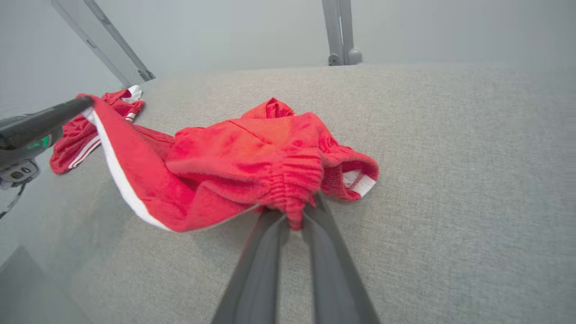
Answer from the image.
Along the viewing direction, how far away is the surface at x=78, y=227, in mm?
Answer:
I'd say 311 millimetres.
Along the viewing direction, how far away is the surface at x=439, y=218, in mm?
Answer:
I'd say 187 millimetres.
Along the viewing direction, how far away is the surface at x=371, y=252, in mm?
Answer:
I'd say 186 millimetres.
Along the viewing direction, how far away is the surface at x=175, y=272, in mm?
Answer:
I'd say 233 millimetres.
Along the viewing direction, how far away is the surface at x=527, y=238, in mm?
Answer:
I'd say 161 millimetres.
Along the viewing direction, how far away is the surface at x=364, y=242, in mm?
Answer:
I'd say 192 millimetres.
